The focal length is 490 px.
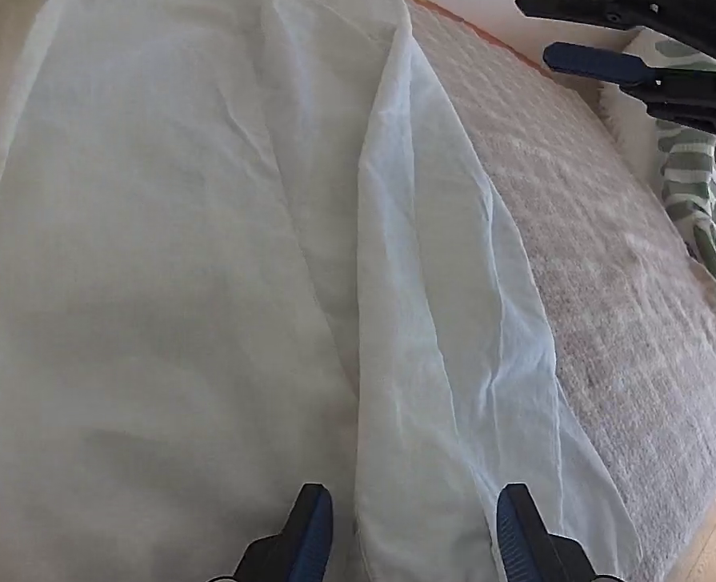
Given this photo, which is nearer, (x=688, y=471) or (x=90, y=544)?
(x=90, y=544)

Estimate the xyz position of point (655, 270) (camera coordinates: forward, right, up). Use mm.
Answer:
(410, 283, 28)

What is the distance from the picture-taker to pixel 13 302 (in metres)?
0.100

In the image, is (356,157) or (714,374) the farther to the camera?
(714,374)

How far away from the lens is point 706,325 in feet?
1.413

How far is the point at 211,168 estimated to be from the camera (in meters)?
0.163

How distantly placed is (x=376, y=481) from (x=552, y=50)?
0.777 ft

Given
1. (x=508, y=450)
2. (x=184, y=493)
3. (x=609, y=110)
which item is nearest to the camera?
(x=184, y=493)

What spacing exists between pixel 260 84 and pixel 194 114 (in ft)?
0.130

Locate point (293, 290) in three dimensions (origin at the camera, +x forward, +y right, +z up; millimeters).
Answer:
(152, -20, 0)

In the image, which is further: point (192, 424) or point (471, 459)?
point (471, 459)

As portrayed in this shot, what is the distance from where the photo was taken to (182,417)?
0.111 meters

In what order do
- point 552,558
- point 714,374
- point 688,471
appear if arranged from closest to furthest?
point 552,558 → point 688,471 → point 714,374

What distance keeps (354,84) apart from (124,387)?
0.186 m

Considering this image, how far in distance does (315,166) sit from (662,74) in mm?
186

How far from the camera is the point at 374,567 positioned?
108 mm

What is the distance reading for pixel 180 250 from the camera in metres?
0.137

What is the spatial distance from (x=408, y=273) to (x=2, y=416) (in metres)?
0.135

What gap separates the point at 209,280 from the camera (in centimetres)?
13.7

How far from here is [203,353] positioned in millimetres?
124

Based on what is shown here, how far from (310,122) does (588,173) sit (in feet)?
1.201

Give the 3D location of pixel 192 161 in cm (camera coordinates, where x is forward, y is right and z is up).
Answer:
(16.1, -5.8, 4.6)

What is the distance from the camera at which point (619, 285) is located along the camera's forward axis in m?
0.322
